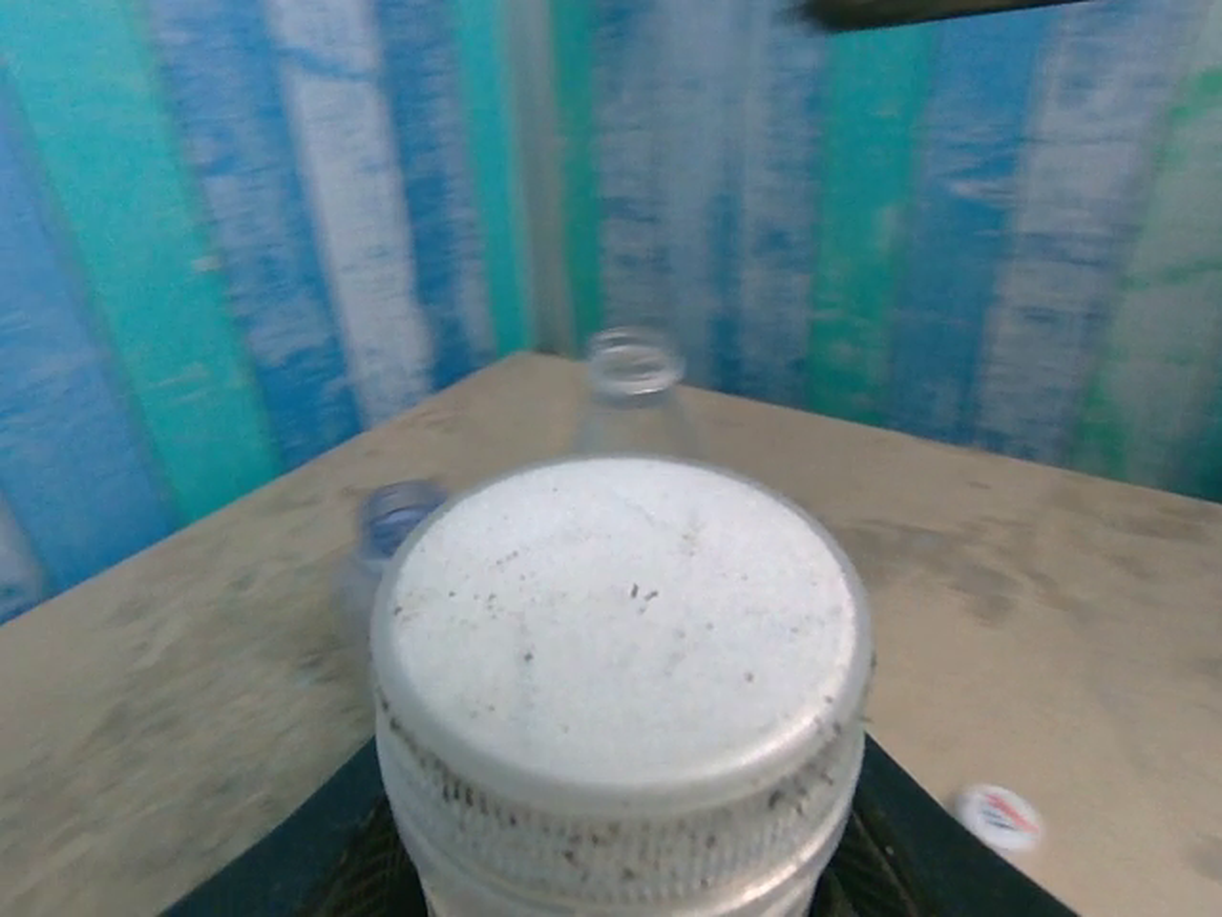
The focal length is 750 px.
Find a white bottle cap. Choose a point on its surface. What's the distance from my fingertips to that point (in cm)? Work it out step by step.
Where the fingertips would meet: at (619, 718), depth ≈ 9.5 cm
White bottle cap: at (621, 644), depth ≈ 5.3 cm
Forward = object depth - fingertip depth = 5.3 - 9.5 = -4.2 cm
Right of the fingertips ≈ 0.0 cm
Down from the fingertips ≈ -2.0 cm
Distance = sqrt(forward^2 + right^2 + down^2) = sqrt((-4.2)^2 + 0.0^2 + (-2.0)^2) = 4.7 cm
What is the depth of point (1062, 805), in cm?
34.2
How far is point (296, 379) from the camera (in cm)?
64.5
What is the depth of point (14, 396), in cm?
47.3
